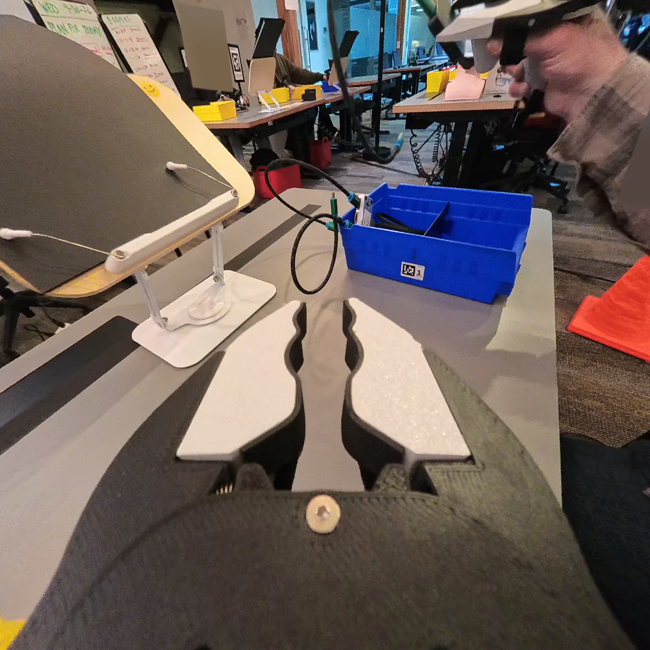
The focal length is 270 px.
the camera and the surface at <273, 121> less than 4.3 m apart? yes
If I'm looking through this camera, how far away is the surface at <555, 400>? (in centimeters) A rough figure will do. Close to 32 cm.
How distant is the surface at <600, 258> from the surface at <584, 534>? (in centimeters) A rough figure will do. Roughly 204 cm.
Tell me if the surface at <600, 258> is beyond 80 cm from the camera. yes
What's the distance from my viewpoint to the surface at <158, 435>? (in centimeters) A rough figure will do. That's 7 cm.
